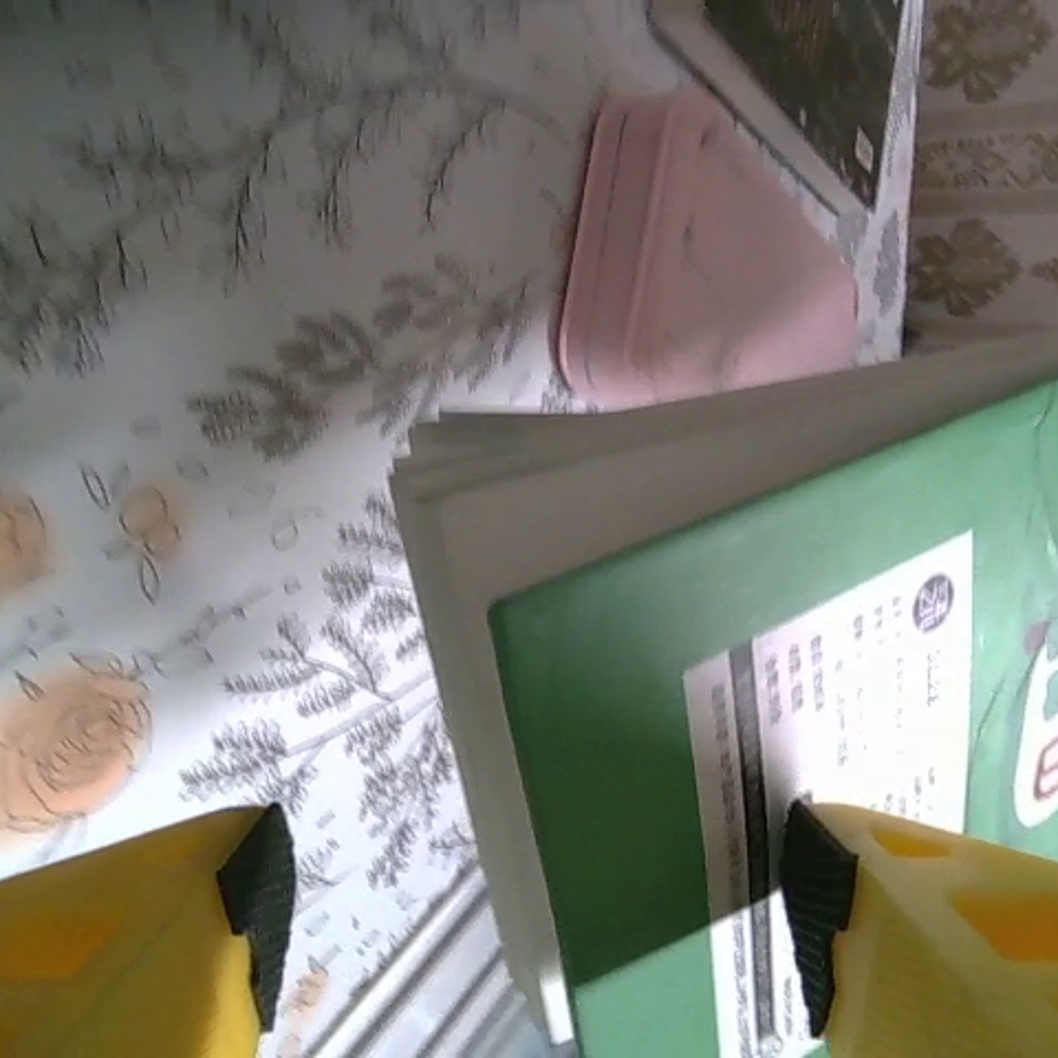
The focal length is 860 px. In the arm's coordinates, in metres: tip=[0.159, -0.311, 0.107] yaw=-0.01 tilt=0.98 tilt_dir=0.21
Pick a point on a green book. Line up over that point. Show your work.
Green book: pixel (757, 730)
Spot straight below the gripper: (537, 844)
Gap right in the picture ≈ 0.009 m
Gap up in the picture ≈ 0.016 m
Picture right, in the arm's axes = (cos(yaw), sin(yaw)) = (cos(-0.01), sin(-0.01)) = (1.000, -0.010)
Picture up, in the arm's axes = (-sin(yaw), cos(yaw)) = (0.010, 1.000)
Move = gap right · picture right + gap up · picture up = 0.009 · (1.000, -0.010) + 0.016 · (0.010, 1.000) = (0.009, 0.016) m
Goal = tip + move = (0.159, -0.311) + (0.009, 0.016) = (0.168, -0.295) m
Length of the move = √(0.009² + 0.016²) = 0.018 m
Lined up before moving (within 0.02 m)? 0.018 < 0.02, so yes
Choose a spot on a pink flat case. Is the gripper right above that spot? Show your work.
Pink flat case: pixel (713, 265)
Spot straight below the gripper: (537, 844)
Gap right in the picture ≈ 0.184 m
Gap up in the picture ≈ 0.065 m
Picture right, in the arm's axes = (cos(yaw), sin(yaw)) = (cos(-0.01), sin(-0.01)) = (1.000, -0.010)
Picture up, in the arm's axes = (-sin(yaw), cos(yaw)) = (0.010, 1.000)
Move = gap right · picture right + gap up · picture up = 0.184 · (1.000, -0.010) + 0.065 · (0.010, 1.000) = (0.185, 0.063) m
Goal = tip + move = (0.159, -0.311) + (0.185, 0.063) = (0.344, -0.248) m
Length of the move = √(0.185² + 0.063²) = 0.195 m
Lined up (within 0.02 m)? 0.195 ≥ 0.02, so no
